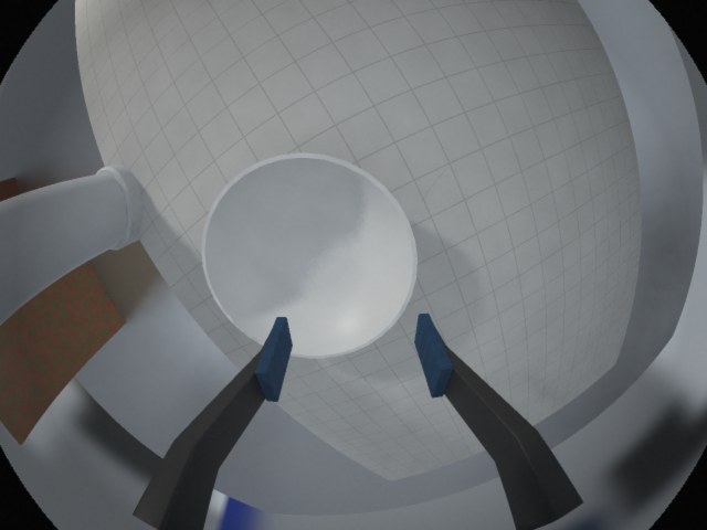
the bowl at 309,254 distance (gripper tips) ... 0.092 m
pixel 175,70 relative offset (hand frame) ... left 0.159 m, up 0.189 m and forward 0.094 m
required lateral move for pixel 458,269 ... right
in-plane offset from the gripper axis to pixel 384,380 ... right 0.037 m and down 0.143 m
